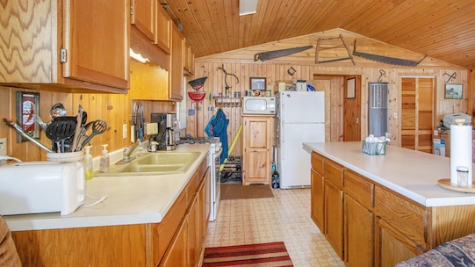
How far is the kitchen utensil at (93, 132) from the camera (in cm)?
140.4
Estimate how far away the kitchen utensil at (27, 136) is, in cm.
117.7
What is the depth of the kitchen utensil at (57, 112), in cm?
137.6
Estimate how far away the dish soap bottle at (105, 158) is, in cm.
174.2
